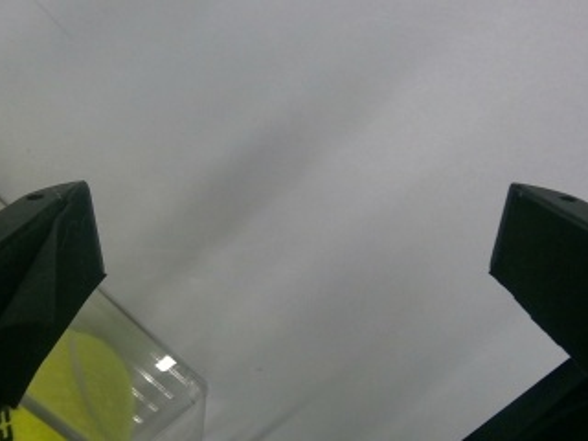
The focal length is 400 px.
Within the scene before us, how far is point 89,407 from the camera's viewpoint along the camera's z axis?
177 millimetres

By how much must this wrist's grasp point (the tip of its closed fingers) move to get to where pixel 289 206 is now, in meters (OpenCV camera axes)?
(-0.003, -0.002, 0.070)

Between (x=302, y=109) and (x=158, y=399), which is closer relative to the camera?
(x=302, y=109)

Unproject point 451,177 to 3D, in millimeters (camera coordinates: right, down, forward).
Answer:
(72, -20, 185)

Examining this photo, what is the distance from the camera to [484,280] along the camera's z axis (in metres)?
0.201

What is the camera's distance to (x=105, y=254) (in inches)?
6.71

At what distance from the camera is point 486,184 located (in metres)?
0.189

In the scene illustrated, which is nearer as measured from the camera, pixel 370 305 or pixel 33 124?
pixel 33 124

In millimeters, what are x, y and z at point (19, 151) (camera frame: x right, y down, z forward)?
(-111, -28, 156)

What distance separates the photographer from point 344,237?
185 mm

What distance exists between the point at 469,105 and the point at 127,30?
0.146m

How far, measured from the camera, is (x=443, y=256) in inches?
7.67

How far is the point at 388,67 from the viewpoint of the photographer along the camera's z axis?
16.9 centimetres

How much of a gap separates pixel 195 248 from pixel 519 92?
0.525ft

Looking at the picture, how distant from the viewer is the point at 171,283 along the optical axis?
0.178 m

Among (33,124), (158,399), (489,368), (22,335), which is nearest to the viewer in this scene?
(22,335)

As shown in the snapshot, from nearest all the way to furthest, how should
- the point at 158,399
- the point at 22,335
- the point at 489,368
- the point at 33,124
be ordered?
the point at 22,335
the point at 33,124
the point at 158,399
the point at 489,368

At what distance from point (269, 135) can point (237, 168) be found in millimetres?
19

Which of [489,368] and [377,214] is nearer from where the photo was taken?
[377,214]

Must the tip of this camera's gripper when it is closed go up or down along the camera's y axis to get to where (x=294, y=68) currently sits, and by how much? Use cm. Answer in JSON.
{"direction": "up", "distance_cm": 5.8}

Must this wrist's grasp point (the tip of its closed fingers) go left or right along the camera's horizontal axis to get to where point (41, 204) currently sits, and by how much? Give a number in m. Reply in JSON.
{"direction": "left", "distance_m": 0.046}

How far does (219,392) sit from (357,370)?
70 millimetres

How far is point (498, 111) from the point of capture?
0.181 metres

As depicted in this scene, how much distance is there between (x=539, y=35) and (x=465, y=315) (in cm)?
13.3

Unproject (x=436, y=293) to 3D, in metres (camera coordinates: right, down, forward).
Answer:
(0.070, 0.036, 0.199)

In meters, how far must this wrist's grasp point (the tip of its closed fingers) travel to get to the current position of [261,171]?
0.068

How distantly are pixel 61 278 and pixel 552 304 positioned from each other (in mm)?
94
